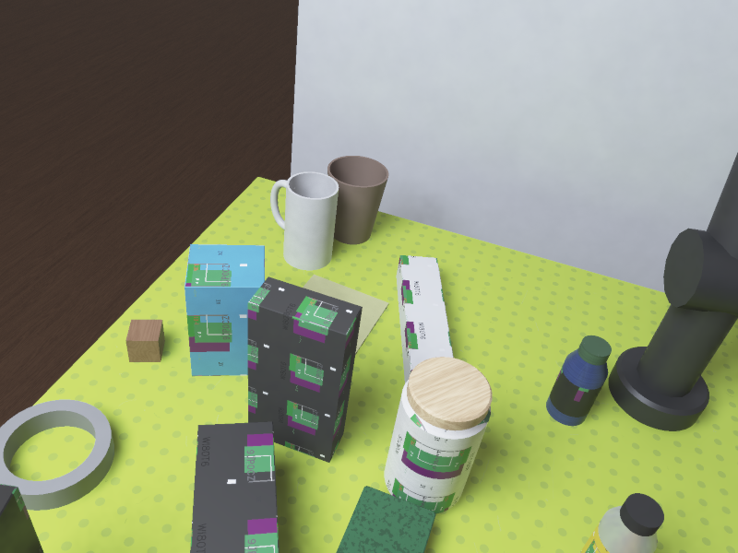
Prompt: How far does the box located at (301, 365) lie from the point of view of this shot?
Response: Estimated at 561 mm.

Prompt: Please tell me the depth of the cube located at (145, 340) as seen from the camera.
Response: The depth is 683 mm.

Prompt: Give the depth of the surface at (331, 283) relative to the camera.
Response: About 835 mm.

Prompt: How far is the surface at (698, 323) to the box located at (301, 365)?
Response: Straight line: 395 mm.

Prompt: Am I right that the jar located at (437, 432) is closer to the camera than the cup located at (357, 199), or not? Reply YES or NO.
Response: YES

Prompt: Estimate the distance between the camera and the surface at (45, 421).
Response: I'd say 616 mm.

